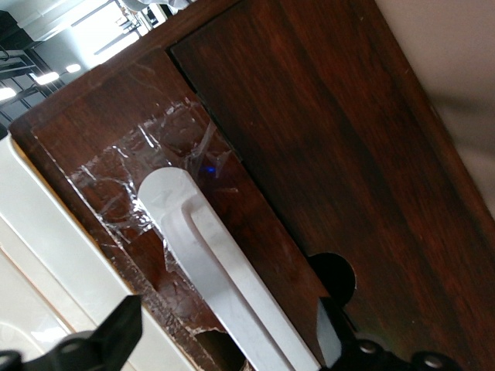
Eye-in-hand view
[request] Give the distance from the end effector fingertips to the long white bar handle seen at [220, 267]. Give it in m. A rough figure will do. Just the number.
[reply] 0.02
